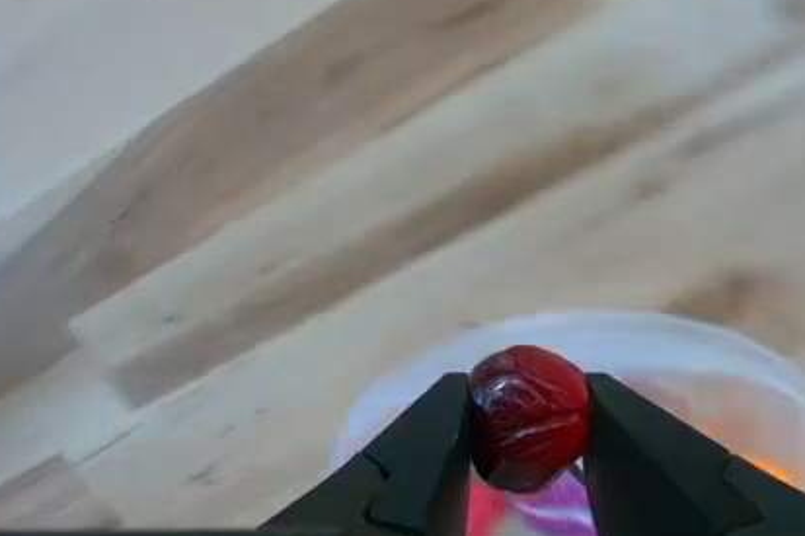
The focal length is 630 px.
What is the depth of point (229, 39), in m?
0.207
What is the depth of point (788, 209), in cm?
21.0
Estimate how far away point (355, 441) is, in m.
0.253
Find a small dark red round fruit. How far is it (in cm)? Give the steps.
Pixel: (527, 386)
Edge pixels: (530, 345), (530, 492)
Apparent size = 492 - 345 = 147 px
Actual size ~ 2.2 cm
Depth = focal length * actual size / apparent size = 630 * 2.2 / 147 = 9.4 cm
